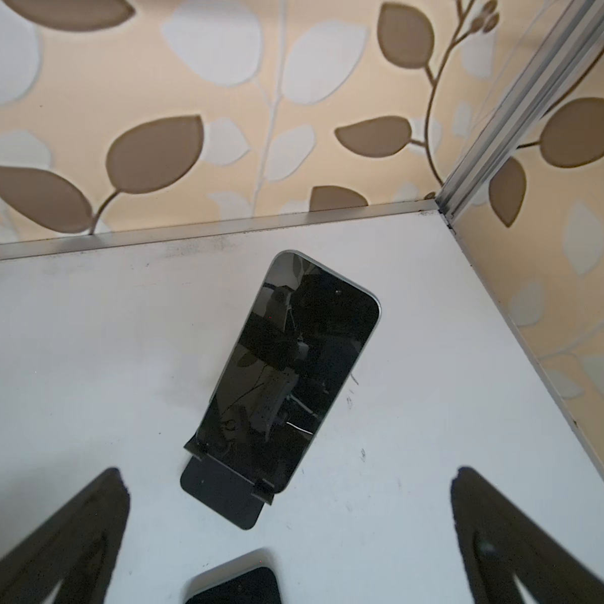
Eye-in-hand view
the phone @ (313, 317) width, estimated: 7 centimeters
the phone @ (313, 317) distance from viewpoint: 20 centimeters
